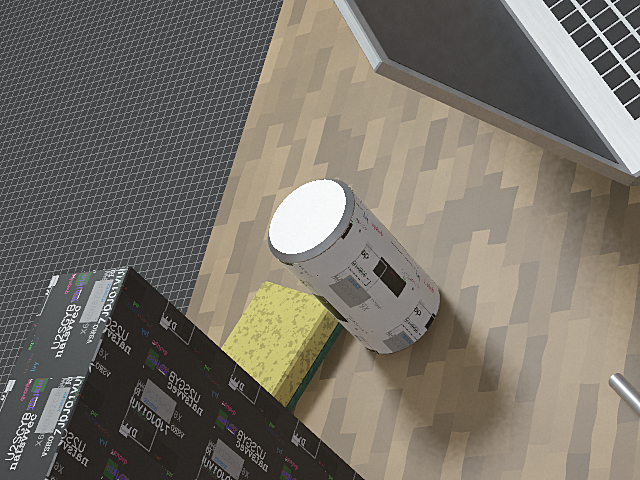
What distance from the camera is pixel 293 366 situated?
1.147 meters

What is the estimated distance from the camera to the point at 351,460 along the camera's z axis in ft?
3.603

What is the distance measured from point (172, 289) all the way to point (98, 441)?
166.0 centimetres

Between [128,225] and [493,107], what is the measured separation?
5.320 feet

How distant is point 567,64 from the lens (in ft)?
3.894

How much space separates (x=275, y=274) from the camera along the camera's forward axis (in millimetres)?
1247

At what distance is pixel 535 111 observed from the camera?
1076 mm

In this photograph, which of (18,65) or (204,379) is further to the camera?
(18,65)

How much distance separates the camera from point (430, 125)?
1.249 m

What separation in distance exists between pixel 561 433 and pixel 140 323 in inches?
12.41

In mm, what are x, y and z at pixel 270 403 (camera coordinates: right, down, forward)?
(-27, 89, 902)

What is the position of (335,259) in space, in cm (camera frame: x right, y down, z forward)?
(1.0, 1.2, 105.7)

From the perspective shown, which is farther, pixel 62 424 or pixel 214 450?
pixel 214 450

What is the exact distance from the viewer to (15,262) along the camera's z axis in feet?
8.893

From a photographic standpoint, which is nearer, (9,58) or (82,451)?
(82,451)

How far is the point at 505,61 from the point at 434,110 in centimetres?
13.5

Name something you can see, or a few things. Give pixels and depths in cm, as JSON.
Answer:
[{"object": "can", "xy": [353, 266], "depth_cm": 106.5}]

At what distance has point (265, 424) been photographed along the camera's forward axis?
0.897 m
